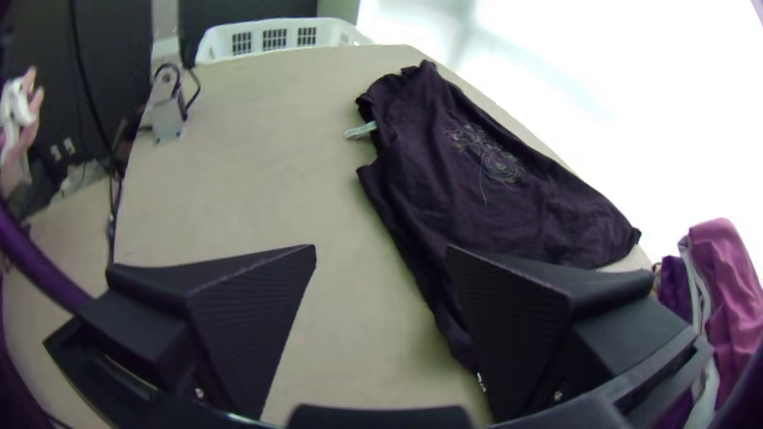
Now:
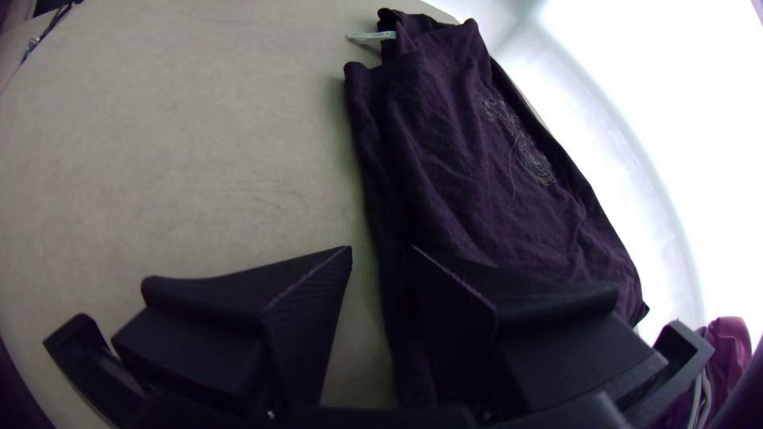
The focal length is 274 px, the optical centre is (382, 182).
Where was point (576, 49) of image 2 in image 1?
[518, 37]
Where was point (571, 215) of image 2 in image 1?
[539, 194]
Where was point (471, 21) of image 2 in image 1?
[425, 63]
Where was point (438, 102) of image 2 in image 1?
[417, 172]
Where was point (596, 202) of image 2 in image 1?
[563, 170]
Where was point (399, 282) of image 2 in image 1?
[425, 280]
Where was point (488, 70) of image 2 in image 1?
[450, 100]
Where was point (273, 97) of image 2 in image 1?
[328, 210]
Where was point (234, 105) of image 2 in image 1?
[311, 224]
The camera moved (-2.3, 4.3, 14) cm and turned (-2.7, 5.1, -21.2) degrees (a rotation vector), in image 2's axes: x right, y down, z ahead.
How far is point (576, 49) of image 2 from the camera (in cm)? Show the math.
Same point in image 1: (518, 37)
Lens distortion: too large to triangulate
Estimated depth: about 44.4 cm
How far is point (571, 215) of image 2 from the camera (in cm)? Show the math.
Same point in image 1: (539, 194)
Lens distortion: too large to triangulate
Estimated depth: about 24.3 cm
